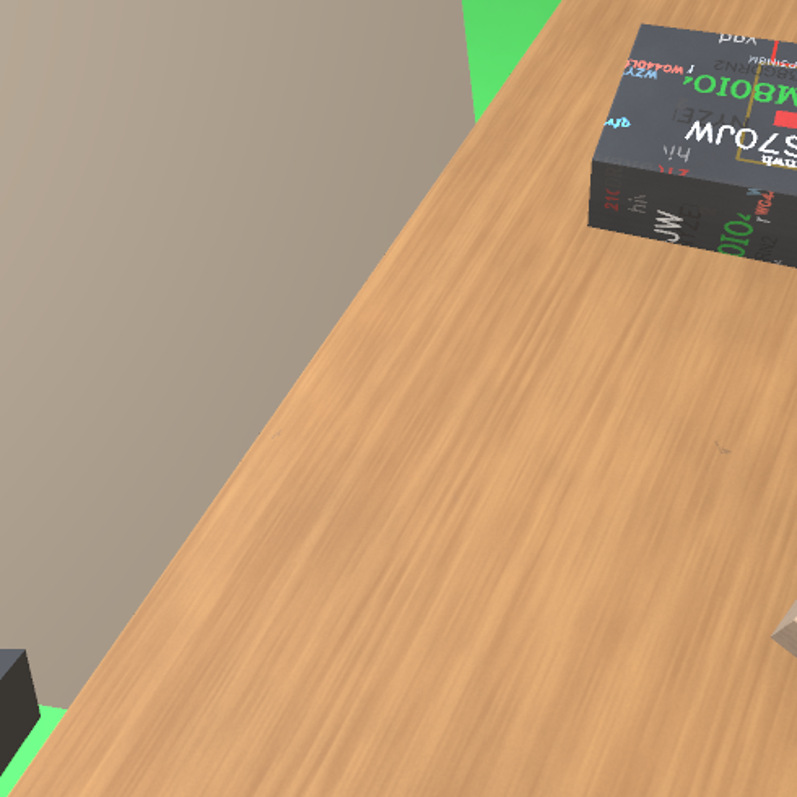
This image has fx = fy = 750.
* **claw tip to the spot at (749, 130) distance:** 22.9 centimetres
* **Image vertical correction to aim the jaws at the box at (744, 147):** up
* **the box at (744, 147) camera range:** 25.3 centimetres
* **forward TCP travel left to the spot at (631, 726):** 8.9 centimetres
